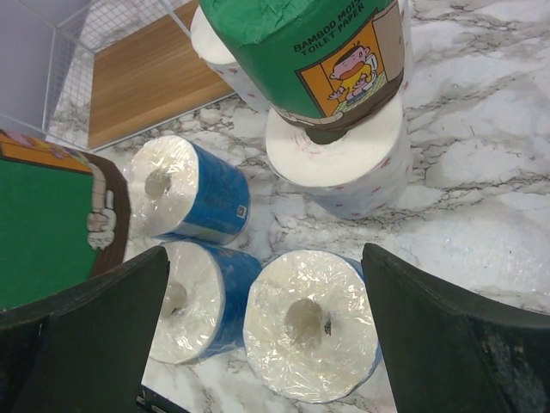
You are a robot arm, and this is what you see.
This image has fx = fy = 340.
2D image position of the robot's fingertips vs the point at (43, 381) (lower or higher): Higher.
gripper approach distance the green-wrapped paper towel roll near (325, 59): 0.10 meters.
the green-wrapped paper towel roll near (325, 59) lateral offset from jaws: Right 0.03 meters.
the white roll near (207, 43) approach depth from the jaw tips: 0.27 meters.
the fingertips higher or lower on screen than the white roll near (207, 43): Lower.
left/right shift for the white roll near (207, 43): Left 0.06 meters.
